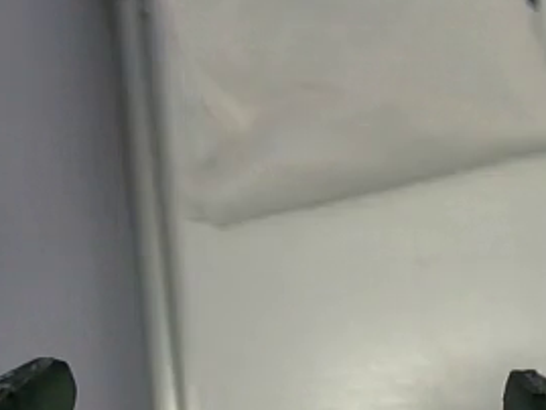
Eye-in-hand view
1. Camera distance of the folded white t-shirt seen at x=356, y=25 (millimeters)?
The folded white t-shirt seen at x=356, y=25 sits about 498 mm away.
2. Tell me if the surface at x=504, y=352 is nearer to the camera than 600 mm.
yes
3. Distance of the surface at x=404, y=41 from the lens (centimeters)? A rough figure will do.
Close to 49 cm.
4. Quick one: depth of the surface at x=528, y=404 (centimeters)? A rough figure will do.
Roughly 13 cm from the viewpoint.
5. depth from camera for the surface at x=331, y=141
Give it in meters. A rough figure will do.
0.49 m or so.
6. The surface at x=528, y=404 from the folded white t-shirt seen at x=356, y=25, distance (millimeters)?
Estimated: 398 mm.
